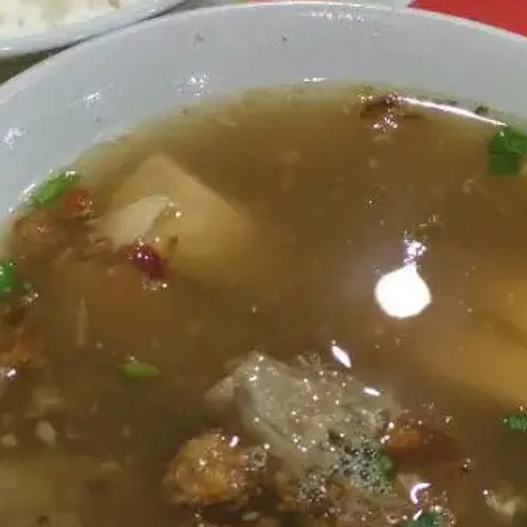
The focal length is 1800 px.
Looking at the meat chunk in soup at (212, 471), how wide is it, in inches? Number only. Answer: 0.7
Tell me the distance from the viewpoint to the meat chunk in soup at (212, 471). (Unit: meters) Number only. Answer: 0.347
